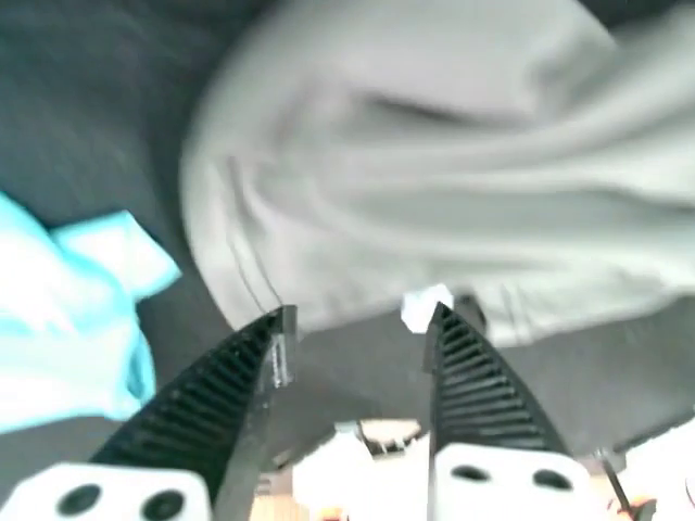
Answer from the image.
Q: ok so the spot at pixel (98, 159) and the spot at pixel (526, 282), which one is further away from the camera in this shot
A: The more distant is the spot at pixel (526, 282).
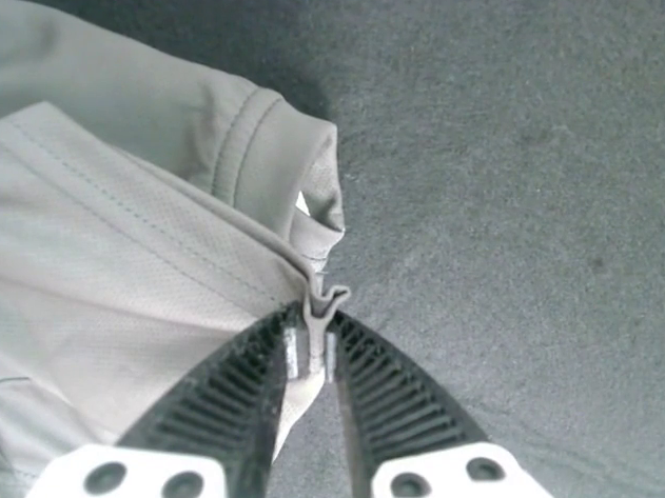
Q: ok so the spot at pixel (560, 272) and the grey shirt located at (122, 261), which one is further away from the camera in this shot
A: The more distant is the spot at pixel (560, 272).
